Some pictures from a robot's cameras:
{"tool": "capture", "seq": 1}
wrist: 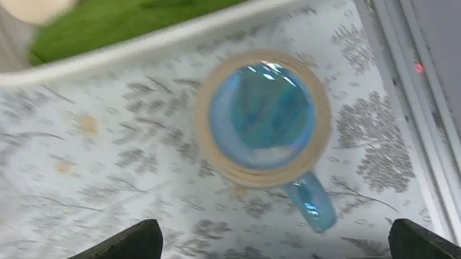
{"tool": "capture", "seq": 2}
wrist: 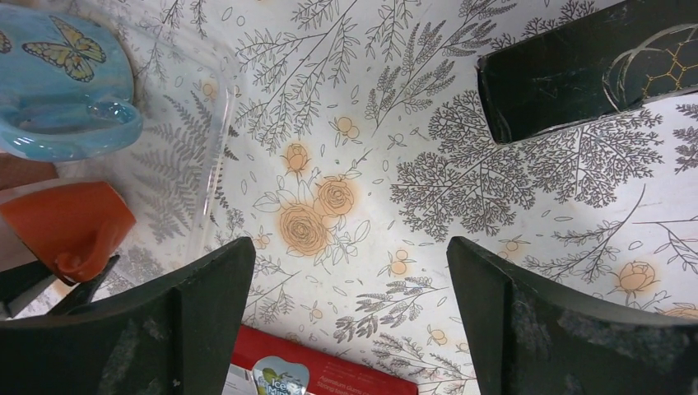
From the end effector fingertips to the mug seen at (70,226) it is 0.184m.
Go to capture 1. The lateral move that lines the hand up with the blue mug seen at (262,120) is 0.008m left.
